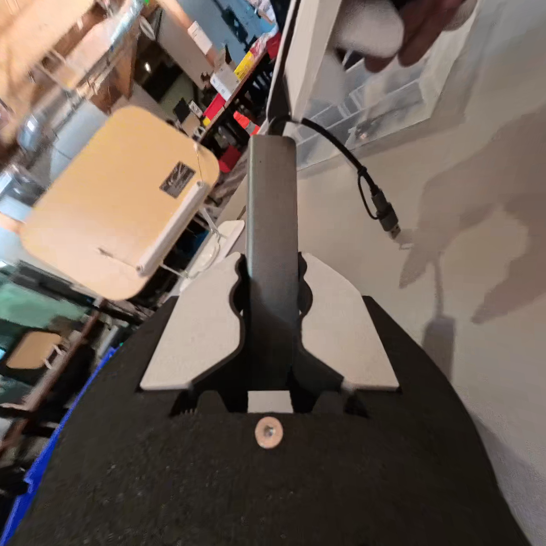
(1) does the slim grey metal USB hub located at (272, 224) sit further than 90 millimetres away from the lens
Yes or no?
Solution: yes
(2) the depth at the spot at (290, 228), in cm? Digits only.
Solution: 12
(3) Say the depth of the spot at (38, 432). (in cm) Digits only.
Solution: 208
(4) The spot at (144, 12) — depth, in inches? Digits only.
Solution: 192
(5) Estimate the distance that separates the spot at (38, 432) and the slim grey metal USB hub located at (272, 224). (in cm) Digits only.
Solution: 324
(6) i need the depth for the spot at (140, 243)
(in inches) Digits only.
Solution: 17
